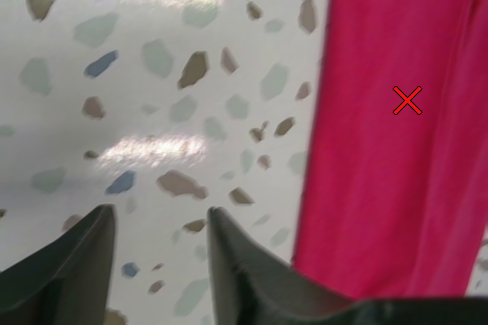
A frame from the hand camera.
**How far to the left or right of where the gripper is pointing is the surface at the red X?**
15.6 cm to the right

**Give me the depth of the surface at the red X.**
Approximately 26.6 cm

